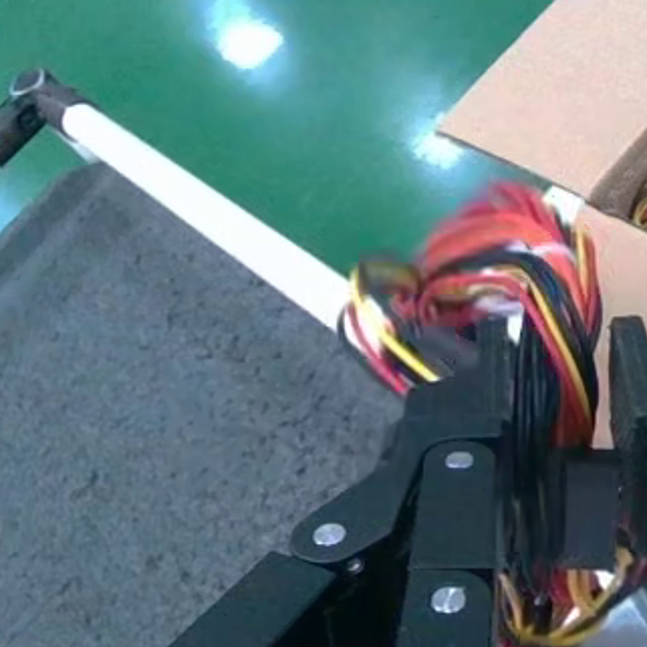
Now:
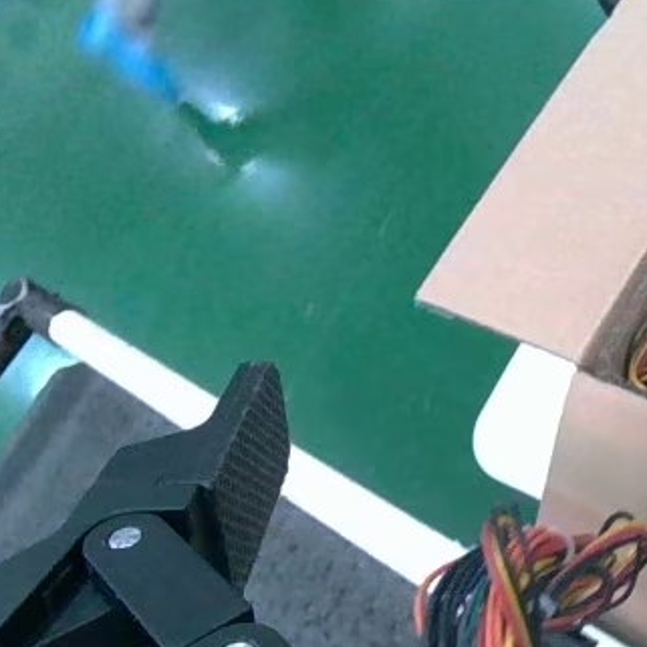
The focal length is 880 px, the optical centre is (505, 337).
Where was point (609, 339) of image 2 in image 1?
[620, 181]
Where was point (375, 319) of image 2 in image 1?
[372, 214]
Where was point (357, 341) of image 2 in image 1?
[351, 233]
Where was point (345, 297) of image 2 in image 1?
[345, 188]
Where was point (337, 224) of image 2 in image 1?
[347, 115]
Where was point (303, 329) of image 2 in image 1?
[298, 214]
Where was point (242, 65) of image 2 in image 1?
out of view
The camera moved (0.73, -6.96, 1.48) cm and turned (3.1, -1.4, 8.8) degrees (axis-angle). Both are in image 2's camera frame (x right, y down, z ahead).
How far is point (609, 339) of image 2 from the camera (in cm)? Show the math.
Match in image 1: (620, 181)
Lens distortion: small
With the camera's turn undone = (620, 181) rotated by (-3.1, 1.4, -8.8) degrees = (619, 212)
Parallax in y = 212 - 339 = -127 px
Pixels from centre = 212 - 337 = -125 px
Depth = (focal length * move down - pixels from centre * move ahead) / parallax = (880 * (-6.96) - (-125) * 1.48) / (-127) = (-6124.8 - (-185)) / (-127) = -5939.8 / (-127) = 46.8 cm
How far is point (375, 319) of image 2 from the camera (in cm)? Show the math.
Match in image 1: (372, 214)
Lens distortion: small
With the camera's turn undone = (372, 214) rotated by (-3.1, 1.4, -8.8) degrees = (381, 282)
Parallax in y = 282 - 319 = -37 px
Pixels from centre = 282 - 337 = -55 px
Depth = (focal length * move down - pixels from centre * move ahead) / parallax = (880 * (-6.96) - (-55) * 1.48) / (-37) = (-6124.8 - (-81.4)) / (-37) = -6043.4 / (-37) = 163.3 cm
